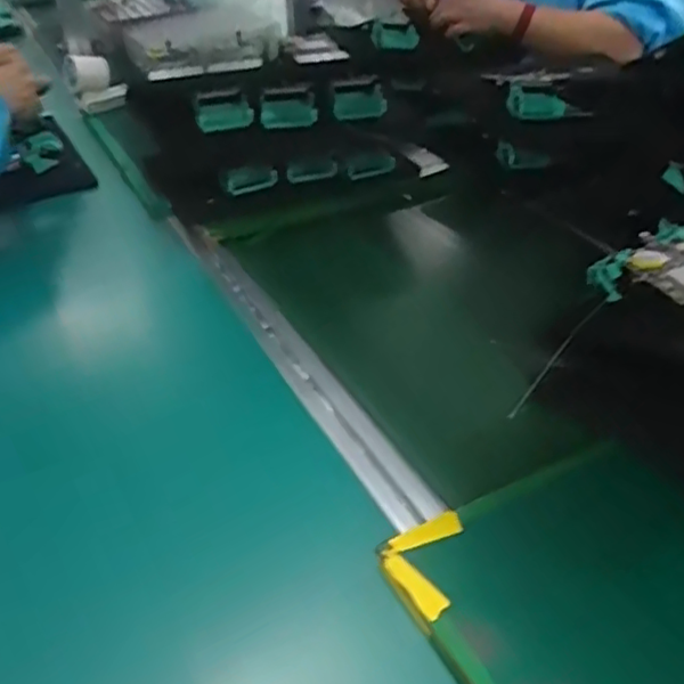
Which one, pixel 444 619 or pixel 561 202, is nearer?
pixel 444 619

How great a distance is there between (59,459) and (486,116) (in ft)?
3.051

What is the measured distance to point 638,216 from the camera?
89.6 cm

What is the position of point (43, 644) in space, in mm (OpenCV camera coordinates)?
(-589, 598, 1399)

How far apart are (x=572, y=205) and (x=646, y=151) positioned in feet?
0.400

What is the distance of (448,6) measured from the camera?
4.265ft

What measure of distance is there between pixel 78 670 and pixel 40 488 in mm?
426

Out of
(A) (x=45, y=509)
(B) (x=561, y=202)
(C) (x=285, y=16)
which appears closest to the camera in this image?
(B) (x=561, y=202)

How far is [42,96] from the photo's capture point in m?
1.177

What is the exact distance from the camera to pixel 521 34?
133.8 centimetres

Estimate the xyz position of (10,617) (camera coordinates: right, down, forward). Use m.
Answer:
(-0.641, 0.533, 1.370)

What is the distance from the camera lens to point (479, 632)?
45.8 centimetres

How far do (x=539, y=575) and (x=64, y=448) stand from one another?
97.0cm

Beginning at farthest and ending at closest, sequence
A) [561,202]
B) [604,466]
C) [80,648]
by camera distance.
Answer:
[80,648] > [561,202] > [604,466]

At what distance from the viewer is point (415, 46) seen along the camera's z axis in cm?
132.7

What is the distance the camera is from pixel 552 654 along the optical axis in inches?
17.79

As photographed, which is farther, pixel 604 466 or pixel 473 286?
pixel 473 286

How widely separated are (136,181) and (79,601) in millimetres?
827

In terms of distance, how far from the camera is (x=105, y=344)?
1.122 metres

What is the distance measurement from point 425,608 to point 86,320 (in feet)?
2.536

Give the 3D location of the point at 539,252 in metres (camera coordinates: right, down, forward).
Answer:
(0.219, -0.099, 0.784)

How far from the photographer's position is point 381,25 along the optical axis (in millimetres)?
1318

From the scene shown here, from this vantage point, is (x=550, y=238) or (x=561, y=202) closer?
(x=550, y=238)
